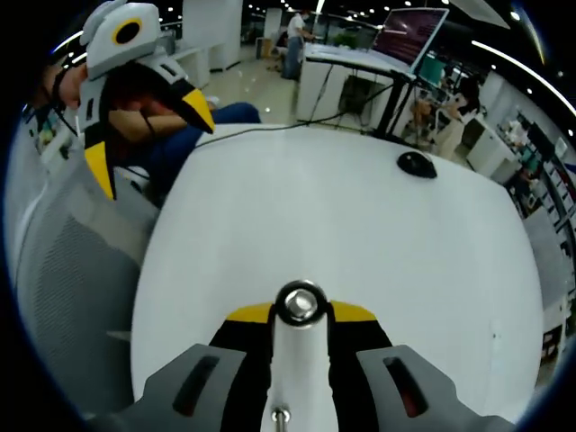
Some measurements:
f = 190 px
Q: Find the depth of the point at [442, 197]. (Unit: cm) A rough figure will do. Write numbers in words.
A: thirty-two centimetres
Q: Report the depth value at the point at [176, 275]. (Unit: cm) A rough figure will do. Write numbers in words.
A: twenty centimetres
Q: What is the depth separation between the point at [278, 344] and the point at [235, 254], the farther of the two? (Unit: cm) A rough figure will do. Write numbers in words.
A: five centimetres
